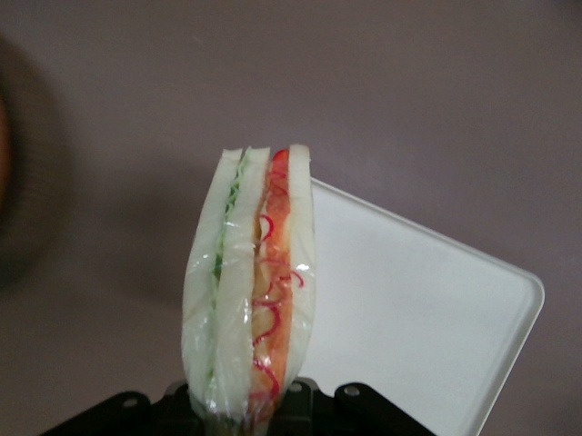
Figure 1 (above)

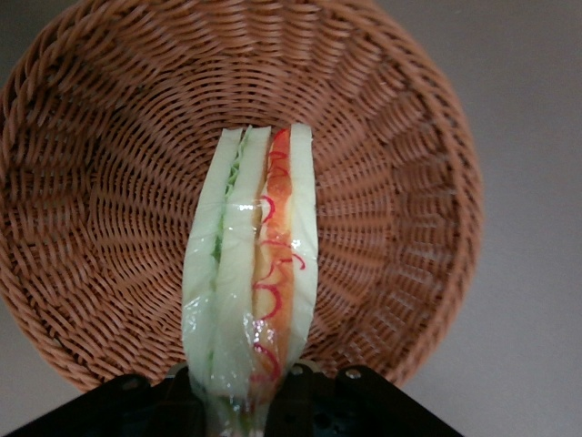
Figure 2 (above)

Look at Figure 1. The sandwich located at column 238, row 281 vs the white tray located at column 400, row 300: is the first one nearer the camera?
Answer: yes
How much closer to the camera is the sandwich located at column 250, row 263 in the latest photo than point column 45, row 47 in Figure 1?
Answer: 0.193m
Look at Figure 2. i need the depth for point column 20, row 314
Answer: 0.213m
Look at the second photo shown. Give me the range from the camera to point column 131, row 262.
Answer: 0.254m
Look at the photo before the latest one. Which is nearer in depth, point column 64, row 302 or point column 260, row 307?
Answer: point column 260, row 307
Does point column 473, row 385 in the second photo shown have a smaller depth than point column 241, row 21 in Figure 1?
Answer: yes
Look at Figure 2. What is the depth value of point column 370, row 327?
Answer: 0.258m
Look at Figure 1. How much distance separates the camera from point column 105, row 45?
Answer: 0.346m
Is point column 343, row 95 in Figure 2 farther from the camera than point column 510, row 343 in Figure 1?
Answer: no
